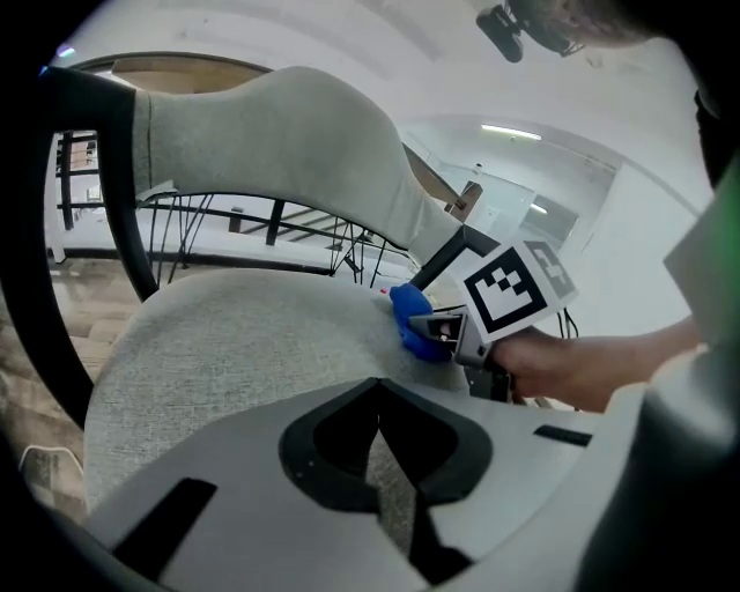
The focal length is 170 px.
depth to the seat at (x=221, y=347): 0.113 metres
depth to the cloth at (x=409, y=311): 0.255 metres
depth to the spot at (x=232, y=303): 0.157 metres
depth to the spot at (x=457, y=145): 3.018 metres
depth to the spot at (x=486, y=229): 3.084 metres
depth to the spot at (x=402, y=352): 0.211 metres
